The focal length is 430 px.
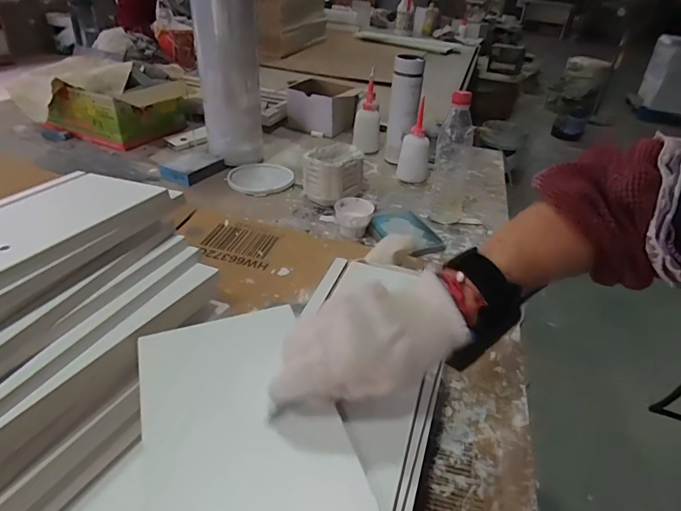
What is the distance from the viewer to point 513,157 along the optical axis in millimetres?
2636

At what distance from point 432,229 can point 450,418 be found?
38.2cm

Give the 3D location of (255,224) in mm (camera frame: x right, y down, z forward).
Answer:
(-134, -50, 705)

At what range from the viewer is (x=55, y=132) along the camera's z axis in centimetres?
95.0

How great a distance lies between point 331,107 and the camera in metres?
1.039

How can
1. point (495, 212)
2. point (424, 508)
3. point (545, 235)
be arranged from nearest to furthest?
point (545, 235), point (424, 508), point (495, 212)

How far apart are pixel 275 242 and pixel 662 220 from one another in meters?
0.502

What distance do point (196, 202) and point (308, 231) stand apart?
199mm

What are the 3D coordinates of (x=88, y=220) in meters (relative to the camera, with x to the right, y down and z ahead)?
(-0.235, -0.033, 0.429)

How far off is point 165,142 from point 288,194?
0.328 m

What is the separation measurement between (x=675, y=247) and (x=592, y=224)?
2.00 inches

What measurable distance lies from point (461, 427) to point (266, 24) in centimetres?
164.5

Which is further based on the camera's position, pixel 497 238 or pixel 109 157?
pixel 109 157

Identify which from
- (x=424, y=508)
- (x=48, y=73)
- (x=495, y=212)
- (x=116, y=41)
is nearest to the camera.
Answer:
(x=424, y=508)

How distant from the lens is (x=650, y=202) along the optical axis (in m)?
0.259

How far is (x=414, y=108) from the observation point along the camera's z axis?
0.896 meters

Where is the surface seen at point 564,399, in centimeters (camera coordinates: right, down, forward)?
(80.0, 51.5, 145.9)

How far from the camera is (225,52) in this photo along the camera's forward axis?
2.554 feet

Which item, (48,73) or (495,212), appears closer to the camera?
(495,212)

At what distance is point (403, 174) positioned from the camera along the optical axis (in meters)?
0.896

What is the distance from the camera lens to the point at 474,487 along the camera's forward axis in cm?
37.4

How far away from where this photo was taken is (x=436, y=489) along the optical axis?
374 mm

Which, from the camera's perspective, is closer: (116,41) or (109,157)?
(109,157)
